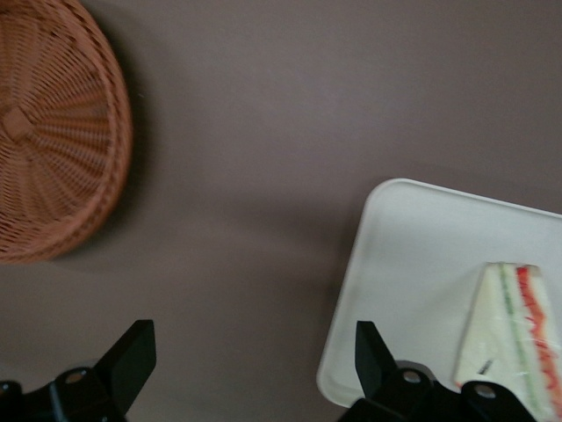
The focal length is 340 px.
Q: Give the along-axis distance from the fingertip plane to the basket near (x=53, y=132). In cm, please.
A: The basket near (x=53, y=132): 22.3cm.
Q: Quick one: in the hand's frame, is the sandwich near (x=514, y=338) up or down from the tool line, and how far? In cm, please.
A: The gripper should go 9.0cm down.
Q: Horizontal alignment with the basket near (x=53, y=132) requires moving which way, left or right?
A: Pretty sure it's left.
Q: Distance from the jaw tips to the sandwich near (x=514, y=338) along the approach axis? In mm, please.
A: 145mm from the fingertips.
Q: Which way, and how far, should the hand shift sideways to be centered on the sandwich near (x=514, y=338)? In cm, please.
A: Should be 23.3cm to the right.
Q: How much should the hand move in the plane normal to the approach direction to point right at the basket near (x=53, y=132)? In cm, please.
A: The gripper should go 23.5cm to the left and 10.7cm up.
